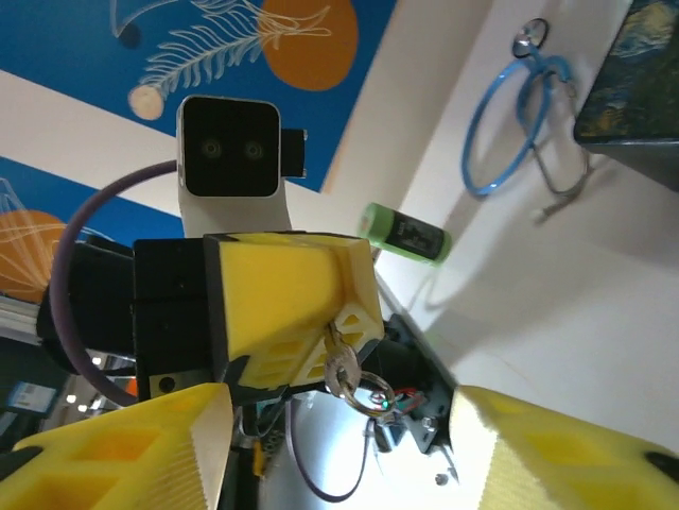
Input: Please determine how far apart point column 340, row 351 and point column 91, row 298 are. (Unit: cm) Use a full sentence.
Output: The direct distance between point column 340, row 351 and point column 91, row 298 works out to 15.8 cm.
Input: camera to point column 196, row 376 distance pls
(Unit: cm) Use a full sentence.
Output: The estimated depth of point column 196, row 376 from the camera is 16.6 cm.
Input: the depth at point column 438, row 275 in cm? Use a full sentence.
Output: The picture puts point column 438, row 275 at a depth of 51.8 cm.
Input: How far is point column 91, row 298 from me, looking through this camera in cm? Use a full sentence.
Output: The distance between the lens and point column 91, row 298 is 21.4 cm.
